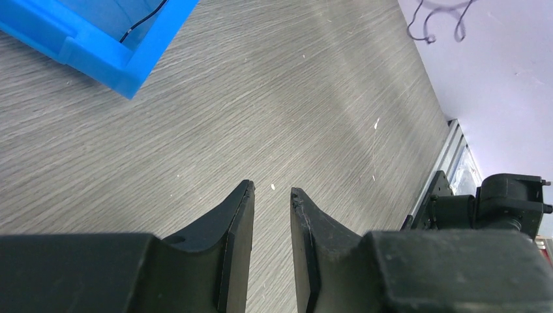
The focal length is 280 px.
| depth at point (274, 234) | 0.273 m. |
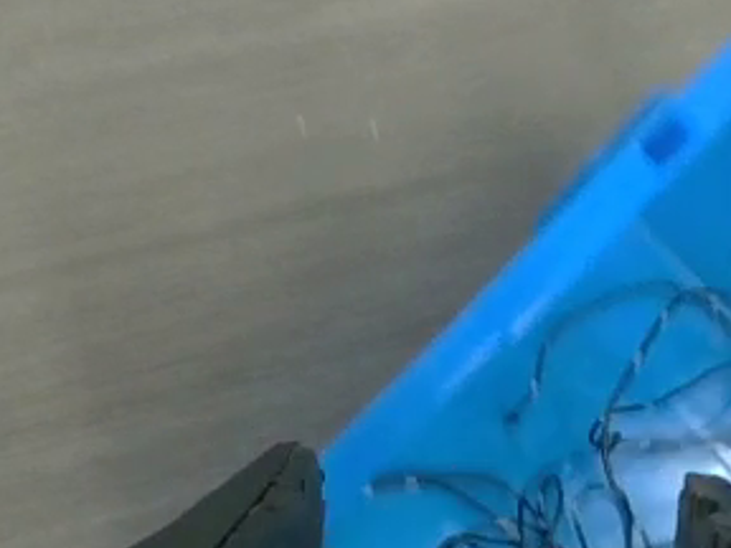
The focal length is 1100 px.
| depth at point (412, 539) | 0.300 m. |
